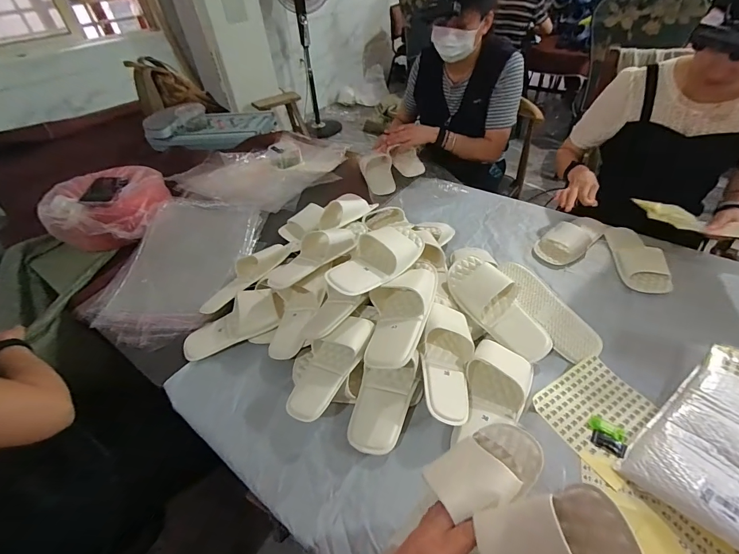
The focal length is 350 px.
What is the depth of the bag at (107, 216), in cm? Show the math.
Opposite edges: (42, 225), (171, 194)
True span across the line of sight ≈ 39.9 cm
Span in the image = √((171 - 42)² + (225 - 194)²) = 133 px
Distance from the camera = focal length × true span / span in the image = 350 × 39.9 / 133 = 105.0 cm
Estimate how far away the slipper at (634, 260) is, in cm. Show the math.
Opposite edges: (605, 230), (672, 290)
True span across the line of sight ≈ 20.7 cm
Span in the image = √((672 - 605)² + (290 - 230)²) = 90 px
Distance from the camera = focal length × true span / span in the image = 350 × 20.7 / 90 = 80.5 cm
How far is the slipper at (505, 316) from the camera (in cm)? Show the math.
Opposite edges: (452, 263), (549, 352)
True span across the line of sight ≈ 25.3 cm
Span in the image = √((549 - 452)² + (352 - 263)²) = 132 px
Distance from the camera = focal length × true span / span in the image = 350 × 25.3 / 132 = 67.1 cm
